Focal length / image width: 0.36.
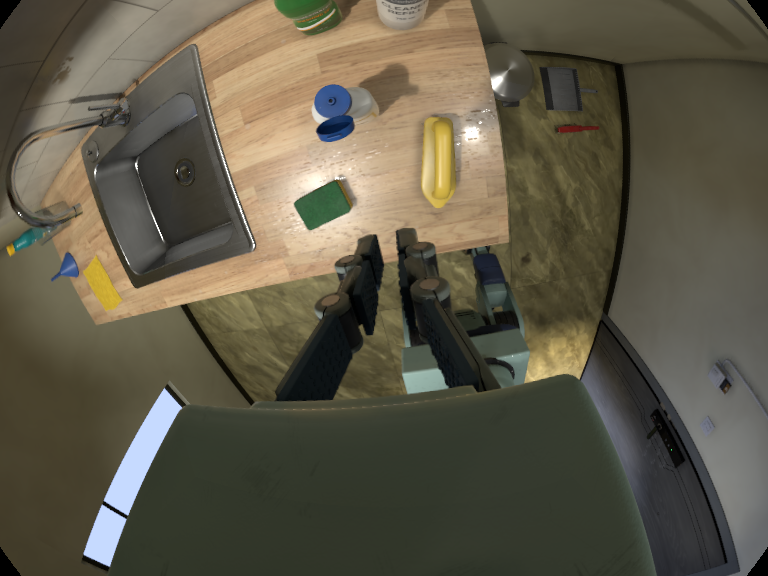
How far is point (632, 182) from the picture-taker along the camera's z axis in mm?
1120

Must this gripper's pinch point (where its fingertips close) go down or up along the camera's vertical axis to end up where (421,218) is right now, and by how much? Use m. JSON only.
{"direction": "up", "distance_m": 0.118}

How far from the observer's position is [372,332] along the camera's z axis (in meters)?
0.130

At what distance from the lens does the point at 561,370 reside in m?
2.052

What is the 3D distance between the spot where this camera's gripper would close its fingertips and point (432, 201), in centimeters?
34.0

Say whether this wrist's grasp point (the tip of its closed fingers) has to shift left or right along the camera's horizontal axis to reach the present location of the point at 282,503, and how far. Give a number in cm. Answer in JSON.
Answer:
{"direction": "left", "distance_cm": 1.9}

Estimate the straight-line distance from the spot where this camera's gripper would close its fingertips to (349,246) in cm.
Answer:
40.4

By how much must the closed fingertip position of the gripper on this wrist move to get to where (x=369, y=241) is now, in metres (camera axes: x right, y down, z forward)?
(-0.012, -0.012, 0.000)

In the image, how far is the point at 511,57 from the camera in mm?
692

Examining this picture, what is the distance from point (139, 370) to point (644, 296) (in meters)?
3.247

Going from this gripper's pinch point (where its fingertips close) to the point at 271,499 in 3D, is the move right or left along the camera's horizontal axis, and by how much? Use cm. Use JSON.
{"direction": "left", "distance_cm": 2.1}

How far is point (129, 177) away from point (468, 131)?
989 mm

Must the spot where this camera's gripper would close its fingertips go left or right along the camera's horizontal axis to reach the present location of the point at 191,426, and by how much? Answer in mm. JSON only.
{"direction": "left", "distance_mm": 47}

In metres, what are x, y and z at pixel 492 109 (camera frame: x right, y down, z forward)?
(0.195, -0.321, 0.404)

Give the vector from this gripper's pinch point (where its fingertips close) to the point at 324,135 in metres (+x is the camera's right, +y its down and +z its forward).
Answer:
(-0.061, -0.132, 0.070)

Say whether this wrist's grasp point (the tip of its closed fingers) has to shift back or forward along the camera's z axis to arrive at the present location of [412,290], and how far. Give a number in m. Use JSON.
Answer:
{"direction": "back", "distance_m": 0.059}

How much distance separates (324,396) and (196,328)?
235.4cm

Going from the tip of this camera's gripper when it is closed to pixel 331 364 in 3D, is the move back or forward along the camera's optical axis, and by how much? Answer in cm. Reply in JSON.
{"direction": "back", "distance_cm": 6.7}

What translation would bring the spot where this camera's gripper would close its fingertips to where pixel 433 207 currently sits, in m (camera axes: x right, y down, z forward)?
(0.091, -0.137, 0.342)

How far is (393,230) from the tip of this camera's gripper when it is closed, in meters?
0.383
